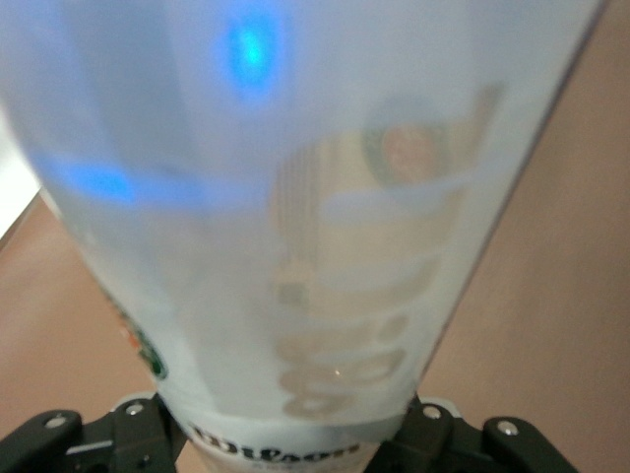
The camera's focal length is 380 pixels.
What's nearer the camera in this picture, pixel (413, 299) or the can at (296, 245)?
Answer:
Comparing pixel (413, 299) with the can at (296, 245), the nearer to the camera is the can at (296, 245).
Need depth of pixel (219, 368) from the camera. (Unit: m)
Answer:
In this image, the depth of pixel (219, 368) is roughly 0.063 m.
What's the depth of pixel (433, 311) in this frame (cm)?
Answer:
The range from the camera to pixel (433, 311) is 12.6 cm.
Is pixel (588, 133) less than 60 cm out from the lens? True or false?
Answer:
True
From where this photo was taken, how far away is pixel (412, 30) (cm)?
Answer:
In this image, the depth of pixel (412, 30) is roughly 6.9 cm.
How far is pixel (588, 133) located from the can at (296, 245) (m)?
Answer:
The can at (296, 245) lies at a distance from pixel (588, 133) of about 0.314 m.
